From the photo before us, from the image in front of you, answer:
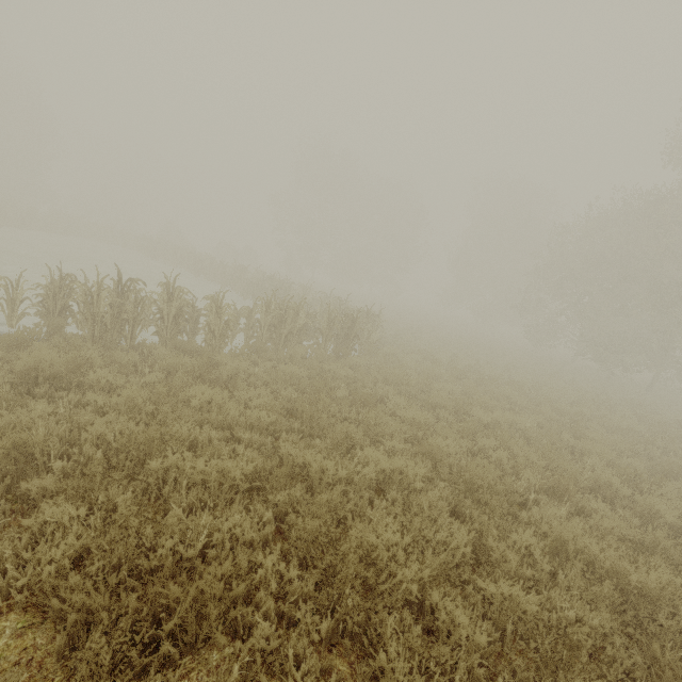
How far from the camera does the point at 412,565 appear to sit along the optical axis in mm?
3385

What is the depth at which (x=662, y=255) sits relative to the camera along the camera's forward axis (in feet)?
61.6

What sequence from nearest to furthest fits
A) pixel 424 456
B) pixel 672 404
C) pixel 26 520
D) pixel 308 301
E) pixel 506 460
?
pixel 26 520
pixel 424 456
pixel 506 460
pixel 308 301
pixel 672 404

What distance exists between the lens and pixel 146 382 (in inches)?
250

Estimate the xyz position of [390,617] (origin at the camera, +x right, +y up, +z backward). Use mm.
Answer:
(409, -2281, -2812)

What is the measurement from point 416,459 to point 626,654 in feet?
10.1

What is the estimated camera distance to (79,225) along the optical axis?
3284cm

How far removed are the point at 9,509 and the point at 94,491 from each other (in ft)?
2.18

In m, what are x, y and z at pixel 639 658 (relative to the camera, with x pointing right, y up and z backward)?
(2.92, -3.10, -3.33)

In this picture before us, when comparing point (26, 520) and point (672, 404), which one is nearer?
point (26, 520)

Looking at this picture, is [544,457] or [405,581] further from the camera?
[544,457]

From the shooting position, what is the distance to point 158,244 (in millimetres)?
29125

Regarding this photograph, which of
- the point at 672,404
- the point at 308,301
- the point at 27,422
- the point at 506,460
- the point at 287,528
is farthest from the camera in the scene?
the point at 672,404

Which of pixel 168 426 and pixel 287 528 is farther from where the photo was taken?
pixel 168 426

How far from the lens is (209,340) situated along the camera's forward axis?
8.90 metres

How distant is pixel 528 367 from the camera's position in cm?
1809

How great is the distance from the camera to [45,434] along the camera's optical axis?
165 inches
